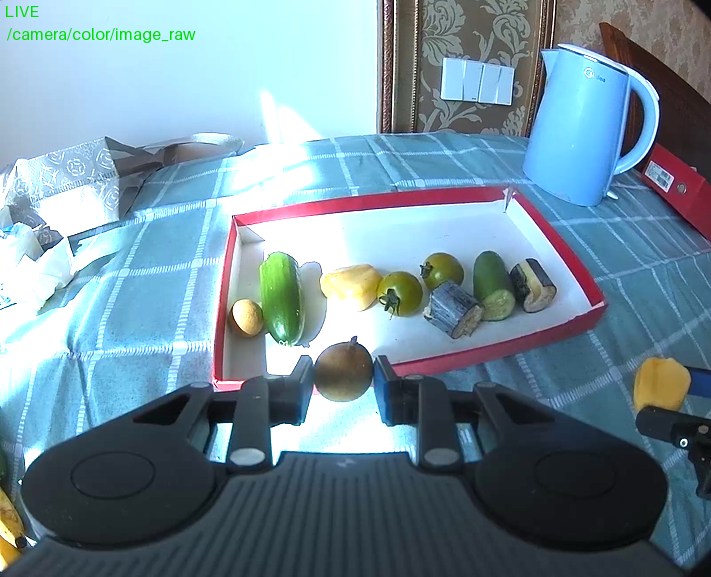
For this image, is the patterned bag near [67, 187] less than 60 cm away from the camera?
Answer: yes
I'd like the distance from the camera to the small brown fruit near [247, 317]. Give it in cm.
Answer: 23.0
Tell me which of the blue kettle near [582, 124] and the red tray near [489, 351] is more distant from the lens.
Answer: blue kettle
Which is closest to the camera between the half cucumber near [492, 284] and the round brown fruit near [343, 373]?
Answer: round brown fruit
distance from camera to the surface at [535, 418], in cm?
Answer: 7.1
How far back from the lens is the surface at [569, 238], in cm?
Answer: 33.5
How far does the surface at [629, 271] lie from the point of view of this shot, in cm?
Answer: 29.2
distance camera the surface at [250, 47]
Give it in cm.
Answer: 49.6
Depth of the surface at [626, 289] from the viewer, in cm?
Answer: 27.2
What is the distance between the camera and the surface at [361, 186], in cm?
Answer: 40.6
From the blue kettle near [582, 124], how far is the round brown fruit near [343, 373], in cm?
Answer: 45.9
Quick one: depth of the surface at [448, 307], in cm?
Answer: 22.3
